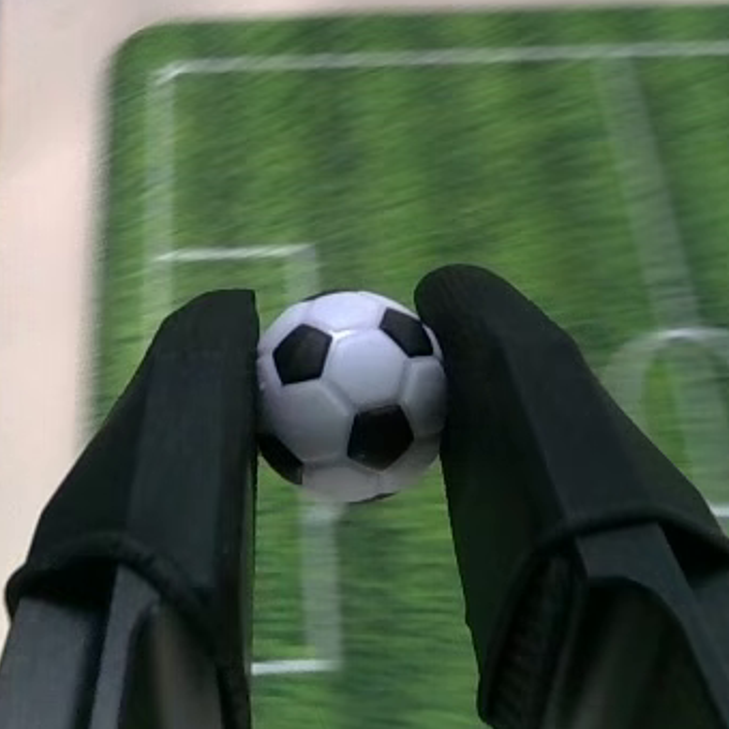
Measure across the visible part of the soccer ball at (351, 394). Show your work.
Physical size ≈ 2.2 cm
Edges: (351, 292), (351, 502)
Size in pixels = 502 - 292 = 210 px
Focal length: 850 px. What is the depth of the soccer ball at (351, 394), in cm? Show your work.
Depth = focal length × physical size / size in pixels = 850 × 2.2 / 210 = 8.9 cm
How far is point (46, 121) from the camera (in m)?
0.20
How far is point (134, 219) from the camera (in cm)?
18.7
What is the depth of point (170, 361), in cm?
7.6
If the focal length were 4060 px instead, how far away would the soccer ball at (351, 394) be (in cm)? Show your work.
Depth = focal length × physical size / size in pixels = 4060 × 2.2 / 210 = 42.5 cm
